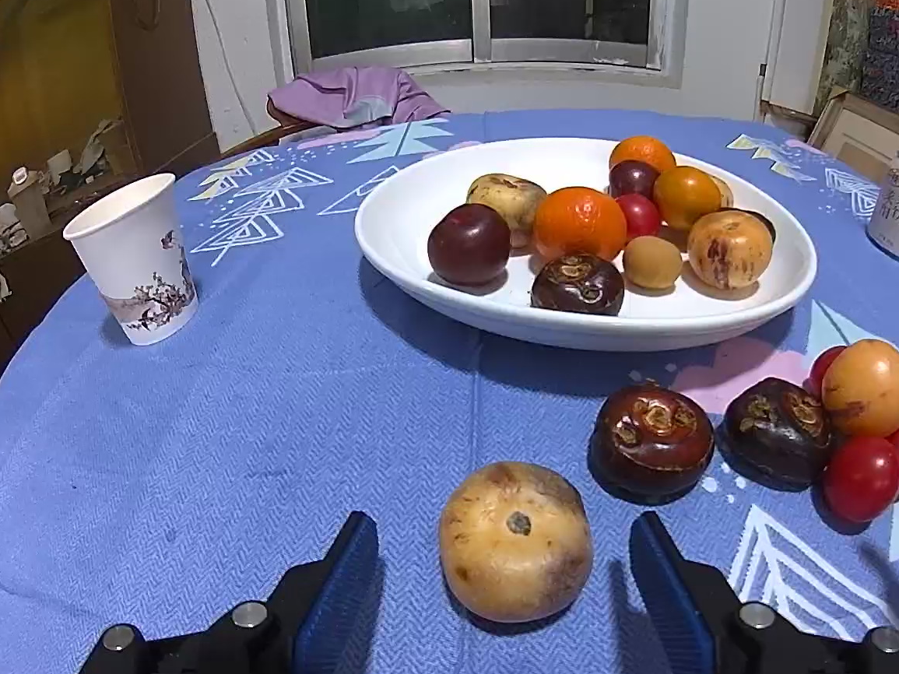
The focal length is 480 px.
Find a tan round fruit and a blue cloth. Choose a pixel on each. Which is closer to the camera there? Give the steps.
Tan round fruit: pixel (515, 541), depth ≈ 11.5 cm
Blue cloth: pixel (237, 434), depth ≈ 17.5 cm
Compare the depths: 11.5 < 17.5
Closer: tan round fruit
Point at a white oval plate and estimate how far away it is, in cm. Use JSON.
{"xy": [416, 216], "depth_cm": 27.6}
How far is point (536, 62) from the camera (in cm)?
113.4
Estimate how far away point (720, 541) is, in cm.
14.2
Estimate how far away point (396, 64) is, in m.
1.147
